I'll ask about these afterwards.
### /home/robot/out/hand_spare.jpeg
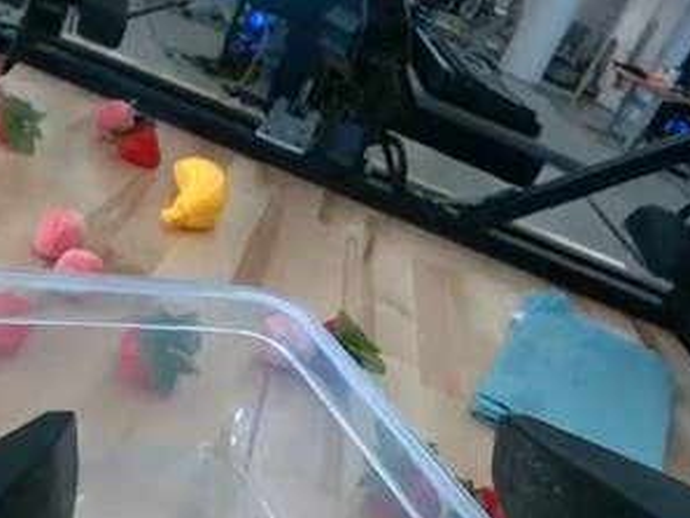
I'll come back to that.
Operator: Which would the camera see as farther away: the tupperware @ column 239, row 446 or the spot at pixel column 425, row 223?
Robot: the spot at pixel column 425, row 223
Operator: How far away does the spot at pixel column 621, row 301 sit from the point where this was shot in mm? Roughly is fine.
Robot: 751mm
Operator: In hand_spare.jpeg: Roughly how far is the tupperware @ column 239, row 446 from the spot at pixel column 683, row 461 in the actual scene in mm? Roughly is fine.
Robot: 329mm
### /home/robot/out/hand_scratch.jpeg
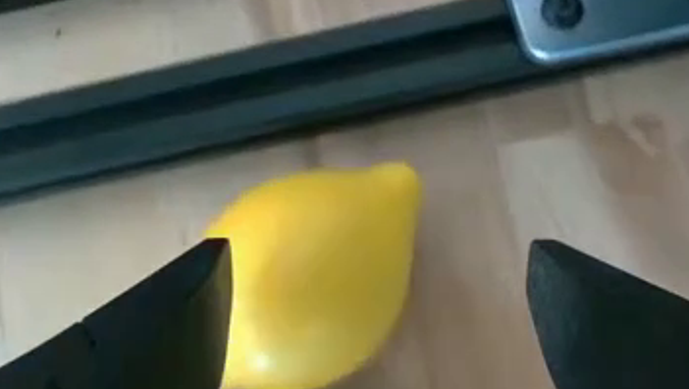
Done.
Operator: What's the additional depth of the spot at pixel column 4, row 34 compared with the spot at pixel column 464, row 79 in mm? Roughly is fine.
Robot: 27mm
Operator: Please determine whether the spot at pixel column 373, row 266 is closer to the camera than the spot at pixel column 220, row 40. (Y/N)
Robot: Y
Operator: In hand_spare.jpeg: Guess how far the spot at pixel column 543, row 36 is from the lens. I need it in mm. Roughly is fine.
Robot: 3988mm
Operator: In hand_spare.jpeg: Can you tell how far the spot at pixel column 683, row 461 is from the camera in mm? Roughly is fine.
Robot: 526mm
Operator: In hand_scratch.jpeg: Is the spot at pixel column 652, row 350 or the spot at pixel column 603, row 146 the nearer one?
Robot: the spot at pixel column 652, row 350
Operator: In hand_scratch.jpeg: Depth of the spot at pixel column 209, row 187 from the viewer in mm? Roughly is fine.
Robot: 166mm
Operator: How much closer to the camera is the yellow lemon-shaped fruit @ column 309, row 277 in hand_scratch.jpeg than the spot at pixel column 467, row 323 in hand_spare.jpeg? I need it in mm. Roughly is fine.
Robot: 443mm
